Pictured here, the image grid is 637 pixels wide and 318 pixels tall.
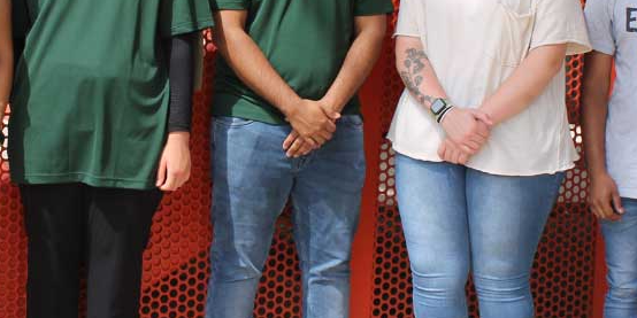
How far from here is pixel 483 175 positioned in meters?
3.94

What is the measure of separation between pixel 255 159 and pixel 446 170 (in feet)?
2.15

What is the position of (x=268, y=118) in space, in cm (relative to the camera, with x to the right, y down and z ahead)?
(-17, -14, 392)

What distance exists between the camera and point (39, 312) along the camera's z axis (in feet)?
12.7

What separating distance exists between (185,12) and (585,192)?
2.01m

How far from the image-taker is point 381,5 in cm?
407

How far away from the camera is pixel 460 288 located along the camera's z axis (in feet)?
13.3

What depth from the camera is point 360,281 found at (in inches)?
180

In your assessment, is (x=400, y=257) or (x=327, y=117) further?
(x=400, y=257)

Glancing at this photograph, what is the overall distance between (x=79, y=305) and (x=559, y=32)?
1.98 meters

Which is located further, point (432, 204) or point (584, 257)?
point (584, 257)

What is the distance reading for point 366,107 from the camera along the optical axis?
4.44 metres

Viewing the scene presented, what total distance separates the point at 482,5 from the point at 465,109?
358 mm

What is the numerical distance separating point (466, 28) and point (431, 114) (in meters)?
0.32

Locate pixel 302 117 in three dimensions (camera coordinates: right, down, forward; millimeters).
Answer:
(-53, -139, 3837)

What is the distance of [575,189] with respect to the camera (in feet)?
15.9

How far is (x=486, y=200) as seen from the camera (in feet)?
13.0

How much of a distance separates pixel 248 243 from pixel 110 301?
52 cm

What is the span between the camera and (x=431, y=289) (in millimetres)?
4040

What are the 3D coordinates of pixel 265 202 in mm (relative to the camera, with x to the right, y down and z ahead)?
(-188, 152, 4005)

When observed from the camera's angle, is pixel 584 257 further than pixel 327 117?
Yes
